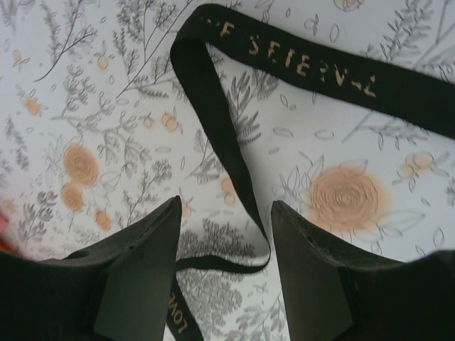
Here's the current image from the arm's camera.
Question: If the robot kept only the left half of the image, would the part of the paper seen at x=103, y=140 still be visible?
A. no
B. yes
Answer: B

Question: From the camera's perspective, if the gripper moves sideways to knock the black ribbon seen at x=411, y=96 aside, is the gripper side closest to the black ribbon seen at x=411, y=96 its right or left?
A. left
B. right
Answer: B

